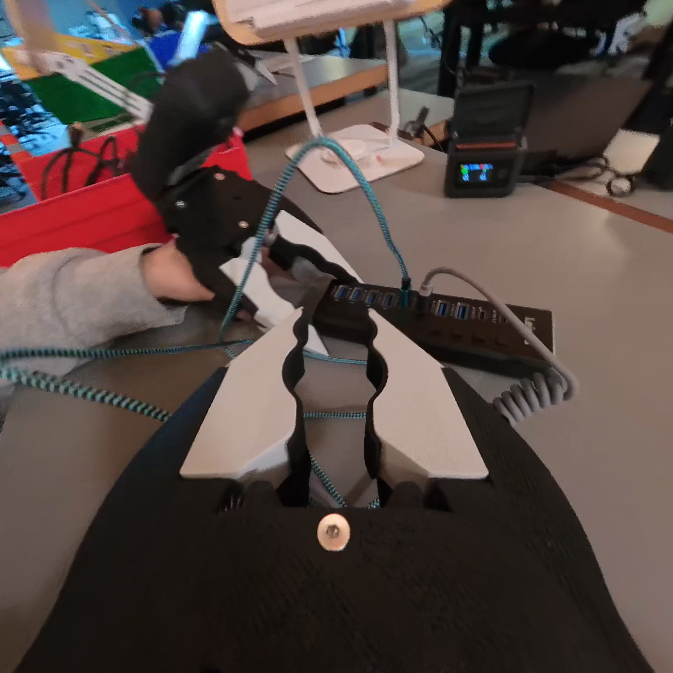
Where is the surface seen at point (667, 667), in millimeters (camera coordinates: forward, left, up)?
(111, -130, -130)

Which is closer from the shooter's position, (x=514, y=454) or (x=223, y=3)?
(x=514, y=454)

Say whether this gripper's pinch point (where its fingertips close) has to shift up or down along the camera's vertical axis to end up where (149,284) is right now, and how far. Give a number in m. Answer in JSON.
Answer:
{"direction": "up", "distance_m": 0.030}

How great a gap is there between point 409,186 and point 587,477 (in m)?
0.36

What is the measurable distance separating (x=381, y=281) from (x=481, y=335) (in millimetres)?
113

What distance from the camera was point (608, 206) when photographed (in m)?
0.28

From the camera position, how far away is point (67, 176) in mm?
397

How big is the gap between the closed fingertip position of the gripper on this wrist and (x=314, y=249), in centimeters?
10.4

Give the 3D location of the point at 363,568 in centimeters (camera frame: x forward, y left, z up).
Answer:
(4.6, -0.4, -3.8)

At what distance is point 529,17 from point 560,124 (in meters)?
1.58

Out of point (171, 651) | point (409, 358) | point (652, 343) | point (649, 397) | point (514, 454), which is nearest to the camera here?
point (171, 651)

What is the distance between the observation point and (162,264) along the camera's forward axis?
231 millimetres

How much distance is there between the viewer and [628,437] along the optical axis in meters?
0.16

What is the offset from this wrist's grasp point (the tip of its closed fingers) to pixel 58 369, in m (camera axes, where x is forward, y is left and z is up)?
(0.104, 0.252, -0.044)

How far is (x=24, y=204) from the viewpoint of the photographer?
2.81 m

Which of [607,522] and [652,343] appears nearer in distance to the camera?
[607,522]

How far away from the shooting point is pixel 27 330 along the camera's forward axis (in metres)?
0.22

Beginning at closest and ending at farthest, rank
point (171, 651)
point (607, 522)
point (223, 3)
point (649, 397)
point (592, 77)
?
1. point (171, 651)
2. point (607, 522)
3. point (649, 397)
4. point (592, 77)
5. point (223, 3)

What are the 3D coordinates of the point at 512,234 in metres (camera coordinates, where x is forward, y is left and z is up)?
(0.283, -0.176, 0.102)

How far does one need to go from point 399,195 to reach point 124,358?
362mm

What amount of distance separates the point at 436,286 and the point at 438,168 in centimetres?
24.1

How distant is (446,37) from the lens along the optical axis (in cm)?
162.5

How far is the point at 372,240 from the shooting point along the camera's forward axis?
31.6 cm

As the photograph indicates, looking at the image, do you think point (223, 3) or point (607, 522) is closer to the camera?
point (607, 522)

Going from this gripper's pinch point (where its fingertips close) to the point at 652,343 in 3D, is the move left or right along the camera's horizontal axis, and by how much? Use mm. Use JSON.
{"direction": "right", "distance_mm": 215}

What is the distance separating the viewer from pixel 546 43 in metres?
1.65

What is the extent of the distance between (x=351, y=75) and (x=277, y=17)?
34.8 centimetres
